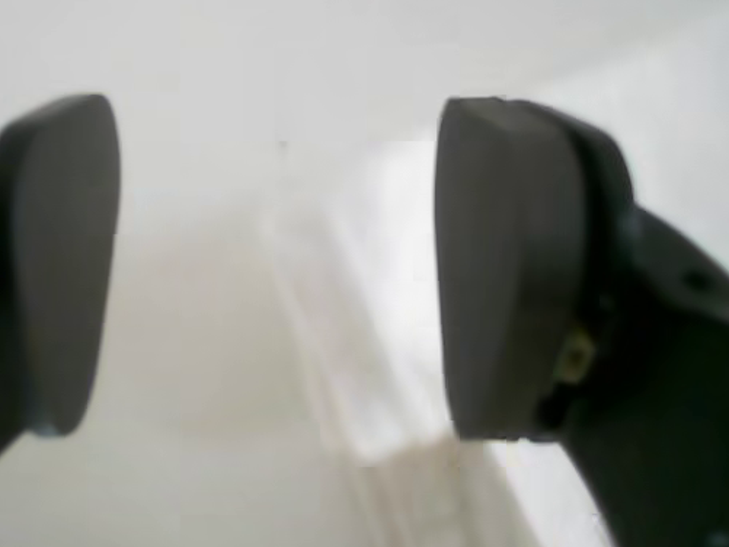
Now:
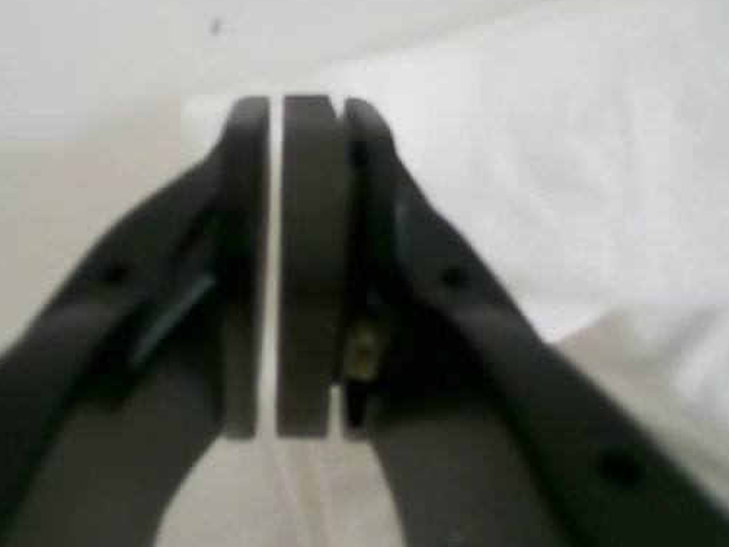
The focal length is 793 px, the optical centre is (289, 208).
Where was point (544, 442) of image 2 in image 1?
on the gripper
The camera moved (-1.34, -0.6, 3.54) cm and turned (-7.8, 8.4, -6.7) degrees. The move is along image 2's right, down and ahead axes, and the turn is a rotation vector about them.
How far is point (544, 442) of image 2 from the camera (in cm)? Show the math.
Match in image 1: it moves with the camera, so can't triangulate
Depth by eye ≈ 6.4 cm
